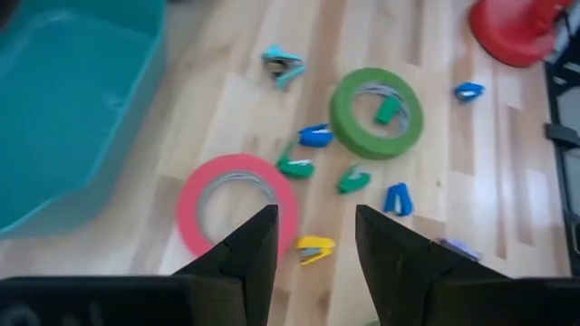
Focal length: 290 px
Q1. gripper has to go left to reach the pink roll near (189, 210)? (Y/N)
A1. Y

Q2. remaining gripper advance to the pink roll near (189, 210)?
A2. 0.151m

